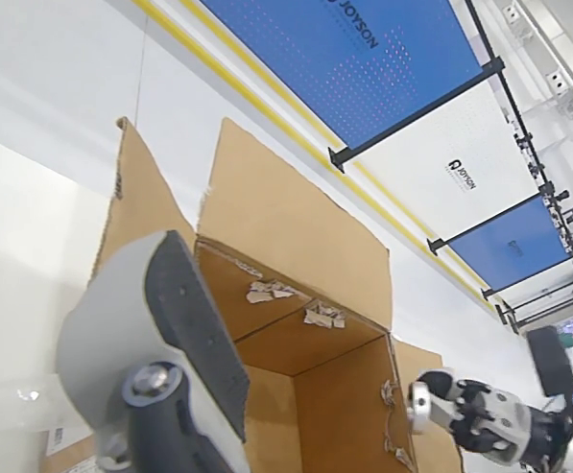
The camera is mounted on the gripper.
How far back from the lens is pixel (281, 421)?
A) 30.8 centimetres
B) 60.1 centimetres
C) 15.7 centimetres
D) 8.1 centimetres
B) 60.1 centimetres
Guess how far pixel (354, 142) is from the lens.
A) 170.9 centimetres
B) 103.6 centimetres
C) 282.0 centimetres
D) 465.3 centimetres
C) 282.0 centimetres
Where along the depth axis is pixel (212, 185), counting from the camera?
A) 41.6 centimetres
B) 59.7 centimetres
A) 41.6 centimetres
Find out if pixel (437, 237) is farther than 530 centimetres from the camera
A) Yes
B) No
B) No
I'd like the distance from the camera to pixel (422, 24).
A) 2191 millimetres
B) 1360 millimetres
A) 2191 millimetres
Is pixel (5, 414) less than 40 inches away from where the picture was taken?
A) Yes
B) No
A) Yes
